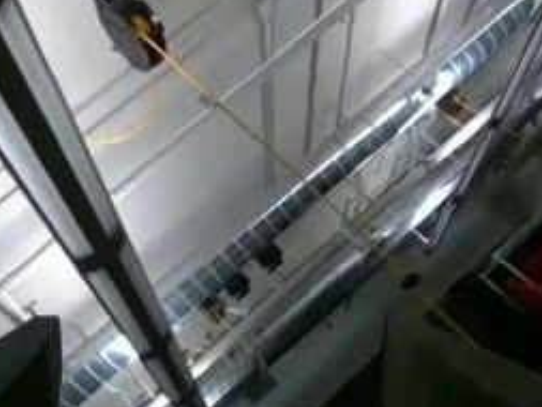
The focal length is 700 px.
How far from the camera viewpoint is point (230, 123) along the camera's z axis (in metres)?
3.93

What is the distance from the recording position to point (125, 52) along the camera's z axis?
2716mm

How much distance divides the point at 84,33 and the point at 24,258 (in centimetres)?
123.7

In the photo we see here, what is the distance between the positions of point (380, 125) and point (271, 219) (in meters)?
1.00

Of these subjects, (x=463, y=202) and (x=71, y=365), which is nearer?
(x=71, y=365)

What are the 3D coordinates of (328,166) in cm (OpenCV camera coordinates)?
(37.1, -25.3, 490.1)

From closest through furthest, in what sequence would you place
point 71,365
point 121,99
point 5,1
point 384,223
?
1. point 5,1
2. point 121,99
3. point 71,365
4. point 384,223

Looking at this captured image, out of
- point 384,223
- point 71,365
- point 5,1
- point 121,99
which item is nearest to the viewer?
point 5,1

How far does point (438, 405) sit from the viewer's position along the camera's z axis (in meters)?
0.09

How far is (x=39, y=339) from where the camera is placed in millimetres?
89

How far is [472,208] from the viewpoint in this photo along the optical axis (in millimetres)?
5696

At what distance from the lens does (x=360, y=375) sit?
5.24 metres

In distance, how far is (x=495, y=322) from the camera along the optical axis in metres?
5.17

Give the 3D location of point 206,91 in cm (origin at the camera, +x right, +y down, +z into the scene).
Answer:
(-32.9, -55.7, 346.7)

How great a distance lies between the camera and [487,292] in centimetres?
530.1

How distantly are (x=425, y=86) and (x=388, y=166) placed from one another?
71.3cm

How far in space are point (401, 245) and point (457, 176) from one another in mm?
673

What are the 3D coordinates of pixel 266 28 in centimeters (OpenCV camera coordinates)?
(-3.7, -89.8, 365.4)

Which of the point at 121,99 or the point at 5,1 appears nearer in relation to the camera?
the point at 5,1

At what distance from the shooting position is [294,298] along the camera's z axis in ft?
17.49

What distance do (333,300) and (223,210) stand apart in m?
1.38

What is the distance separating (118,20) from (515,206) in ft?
12.93
